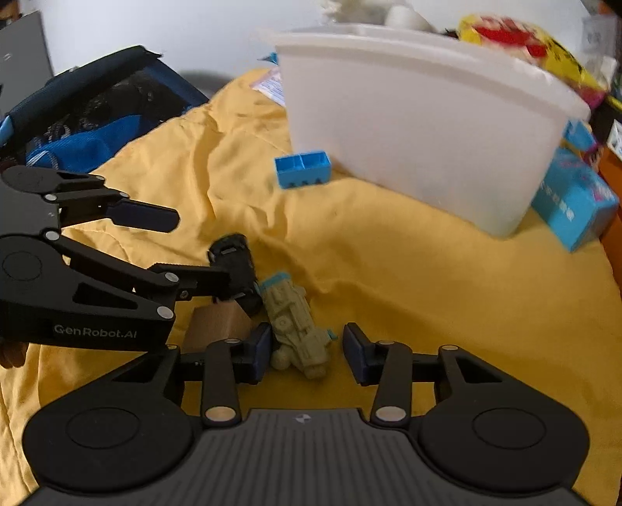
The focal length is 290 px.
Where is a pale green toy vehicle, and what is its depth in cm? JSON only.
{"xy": [297, 330], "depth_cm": 14.9}
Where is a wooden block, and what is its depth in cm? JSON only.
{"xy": [217, 324], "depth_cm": 12.5}
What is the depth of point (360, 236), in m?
0.21
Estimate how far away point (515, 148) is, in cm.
15.2
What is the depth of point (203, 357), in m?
0.09
